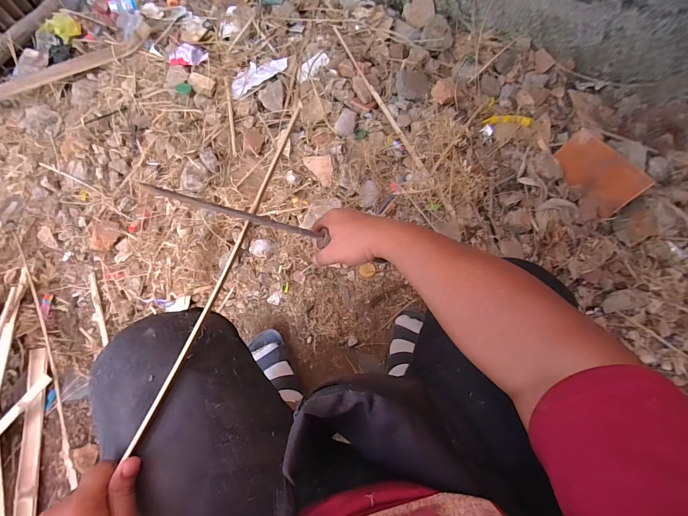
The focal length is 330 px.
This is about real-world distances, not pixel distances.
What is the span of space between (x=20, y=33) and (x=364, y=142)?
108.0cm

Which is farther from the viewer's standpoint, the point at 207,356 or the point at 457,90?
the point at 457,90

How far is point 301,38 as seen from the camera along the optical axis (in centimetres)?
99.6

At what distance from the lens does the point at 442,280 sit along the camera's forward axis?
326 millimetres

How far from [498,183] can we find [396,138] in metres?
0.281

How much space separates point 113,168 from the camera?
869 millimetres

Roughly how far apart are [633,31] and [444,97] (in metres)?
0.559

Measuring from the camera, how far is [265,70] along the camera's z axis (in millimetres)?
955

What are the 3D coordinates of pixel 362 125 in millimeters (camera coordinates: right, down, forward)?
(50, -360, 893)

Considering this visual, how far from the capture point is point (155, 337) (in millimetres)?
374

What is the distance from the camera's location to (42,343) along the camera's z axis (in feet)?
2.548

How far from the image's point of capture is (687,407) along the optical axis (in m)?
0.210

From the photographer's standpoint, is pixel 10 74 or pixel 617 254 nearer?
pixel 617 254

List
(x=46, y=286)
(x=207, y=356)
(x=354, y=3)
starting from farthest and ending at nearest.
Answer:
(x=354, y=3) > (x=46, y=286) > (x=207, y=356)

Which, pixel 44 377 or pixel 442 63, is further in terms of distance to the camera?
pixel 442 63

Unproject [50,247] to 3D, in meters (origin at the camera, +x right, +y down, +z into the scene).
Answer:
(-0.738, -0.027, 0.823)

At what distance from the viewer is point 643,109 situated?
927 millimetres

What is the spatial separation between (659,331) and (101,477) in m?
1.071

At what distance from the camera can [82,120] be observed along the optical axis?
905 mm

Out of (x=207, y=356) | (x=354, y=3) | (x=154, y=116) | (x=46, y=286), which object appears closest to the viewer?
(x=207, y=356)

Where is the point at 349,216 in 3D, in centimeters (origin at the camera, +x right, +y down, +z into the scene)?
(0.7, -5.2, 41.8)

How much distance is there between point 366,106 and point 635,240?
2.452 feet

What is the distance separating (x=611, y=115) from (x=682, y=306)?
1.830ft
